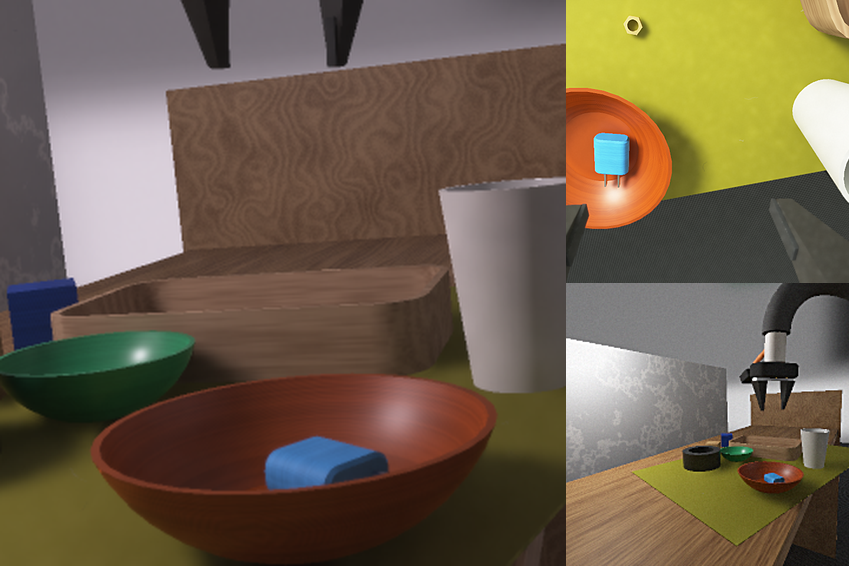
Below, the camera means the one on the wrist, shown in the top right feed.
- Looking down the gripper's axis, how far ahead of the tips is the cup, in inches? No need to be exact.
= 3
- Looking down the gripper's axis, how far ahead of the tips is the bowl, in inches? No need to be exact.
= 6
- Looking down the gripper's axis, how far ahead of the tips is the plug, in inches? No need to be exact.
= 5
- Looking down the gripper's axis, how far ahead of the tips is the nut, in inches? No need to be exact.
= 6
